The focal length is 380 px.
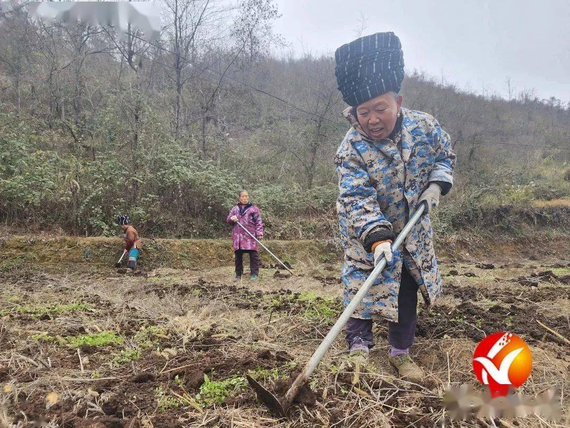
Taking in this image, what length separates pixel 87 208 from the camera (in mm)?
9383

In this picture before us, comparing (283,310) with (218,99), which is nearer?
(283,310)

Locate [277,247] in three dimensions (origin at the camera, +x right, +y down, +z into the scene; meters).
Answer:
(-0.20, 0.96, 10.83)

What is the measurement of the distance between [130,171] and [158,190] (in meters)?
0.90

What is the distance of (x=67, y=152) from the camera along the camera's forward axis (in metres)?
11.4

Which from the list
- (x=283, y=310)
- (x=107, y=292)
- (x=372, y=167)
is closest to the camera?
(x=372, y=167)

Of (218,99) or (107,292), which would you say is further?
(218,99)

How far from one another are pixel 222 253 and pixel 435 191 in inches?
317

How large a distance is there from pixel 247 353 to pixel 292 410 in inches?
28.7

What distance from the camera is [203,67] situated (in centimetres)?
1436

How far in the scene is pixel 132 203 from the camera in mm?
10109

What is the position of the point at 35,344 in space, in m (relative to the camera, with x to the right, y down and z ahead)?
(-1.74, 0.91, 2.64)

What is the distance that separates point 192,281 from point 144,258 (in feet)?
9.45

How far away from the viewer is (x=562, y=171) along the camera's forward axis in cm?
1933

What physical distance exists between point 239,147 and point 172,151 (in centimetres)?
516

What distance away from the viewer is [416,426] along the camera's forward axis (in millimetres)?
1719

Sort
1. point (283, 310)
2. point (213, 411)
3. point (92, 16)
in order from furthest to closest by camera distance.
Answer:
point (92, 16)
point (283, 310)
point (213, 411)

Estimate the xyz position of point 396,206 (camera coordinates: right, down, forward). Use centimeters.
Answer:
(77, -5, 262)

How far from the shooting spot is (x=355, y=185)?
8.10 ft

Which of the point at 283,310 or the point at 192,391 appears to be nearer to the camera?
the point at 192,391

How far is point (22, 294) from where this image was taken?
5148 millimetres

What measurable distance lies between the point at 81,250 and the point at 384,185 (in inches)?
318

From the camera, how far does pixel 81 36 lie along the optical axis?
12.2m
